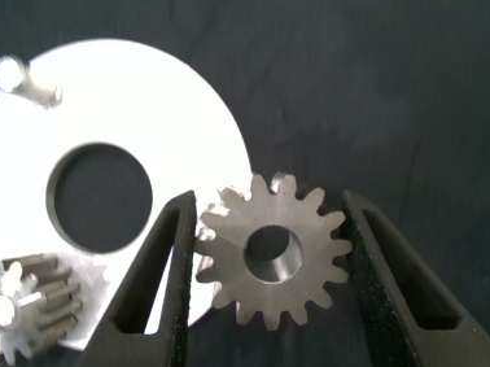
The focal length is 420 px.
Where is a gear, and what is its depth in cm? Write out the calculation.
Position in the image: (272, 285)
Edges: (261, 312), (288, 176)
Size in pixels = sqrt((288 - 261)**2 + (312 - 176)**2) = 139 px
True size ~ 3.6 cm
Distance from the camera = focal length * true size / size in pixels = 420 * 3.6 / 139 = 10.9 cm
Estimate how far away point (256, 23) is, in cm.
18.2
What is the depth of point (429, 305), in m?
0.087
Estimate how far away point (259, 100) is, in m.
0.183
